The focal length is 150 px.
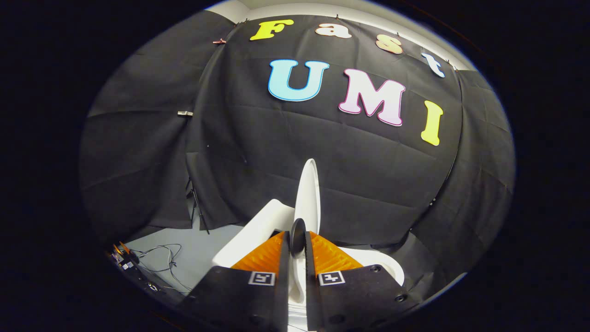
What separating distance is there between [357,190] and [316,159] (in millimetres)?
327

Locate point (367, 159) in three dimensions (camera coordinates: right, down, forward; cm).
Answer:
(37.8, -6.1, 76.7)

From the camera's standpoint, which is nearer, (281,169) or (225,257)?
(225,257)

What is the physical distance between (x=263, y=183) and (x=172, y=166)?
66.9cm

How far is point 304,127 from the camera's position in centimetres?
77.5

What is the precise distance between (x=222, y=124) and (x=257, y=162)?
38.1 centimetres

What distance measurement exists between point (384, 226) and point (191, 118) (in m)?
1.604

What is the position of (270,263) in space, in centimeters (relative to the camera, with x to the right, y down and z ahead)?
(-2.0, 7.5, 8.1)

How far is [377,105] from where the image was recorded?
664 millimetres

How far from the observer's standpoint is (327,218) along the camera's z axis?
0.931 metres

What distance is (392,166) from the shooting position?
747mm

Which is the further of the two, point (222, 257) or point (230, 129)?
point (230, 129)

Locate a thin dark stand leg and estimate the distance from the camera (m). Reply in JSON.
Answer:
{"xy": [198, 210], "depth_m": 0.945}

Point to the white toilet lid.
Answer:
(308, 193)

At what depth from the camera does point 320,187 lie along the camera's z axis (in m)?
0.868

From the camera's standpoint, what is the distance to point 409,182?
75.0 cm

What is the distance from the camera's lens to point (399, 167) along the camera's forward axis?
0.737 meters

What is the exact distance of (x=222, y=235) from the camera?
97.5 centimetres

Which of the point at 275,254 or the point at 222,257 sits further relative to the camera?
the point at 222,257
